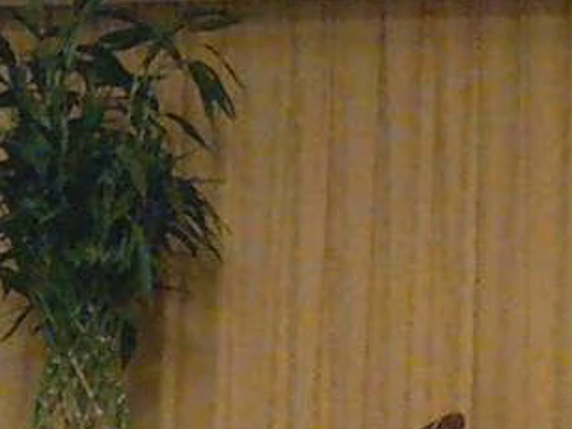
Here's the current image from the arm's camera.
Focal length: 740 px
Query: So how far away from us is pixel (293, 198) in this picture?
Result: Approx. 269 centimetres
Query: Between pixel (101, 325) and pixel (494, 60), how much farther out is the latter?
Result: Approx. 56 centimetres
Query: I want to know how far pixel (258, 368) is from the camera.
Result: Approx. 261 centimetres
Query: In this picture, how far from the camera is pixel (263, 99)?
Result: Approx. 278 centimetres
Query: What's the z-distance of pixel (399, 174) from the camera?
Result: Approx. 261 centimetres
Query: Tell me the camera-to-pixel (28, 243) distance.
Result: Approx. 203 centimetres
